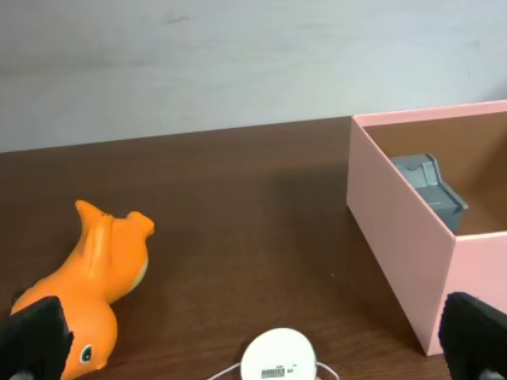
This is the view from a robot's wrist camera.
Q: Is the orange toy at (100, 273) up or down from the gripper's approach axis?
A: It's down.
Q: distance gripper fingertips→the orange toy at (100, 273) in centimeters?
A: My estimate: 21.7 cm.
